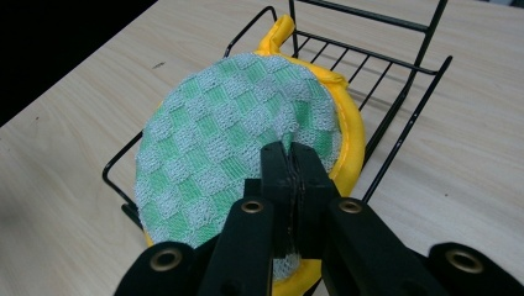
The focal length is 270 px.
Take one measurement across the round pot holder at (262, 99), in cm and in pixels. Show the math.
Physical size ~ 12.0 cm
Opposite edges: (136, 166), (348, 94)
Size in pixels = sqrt((348 - 136)**2 + (166 - 94)**2) = 224 px
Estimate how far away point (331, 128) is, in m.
0.123
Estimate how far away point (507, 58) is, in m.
0.218
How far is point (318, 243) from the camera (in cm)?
7.8
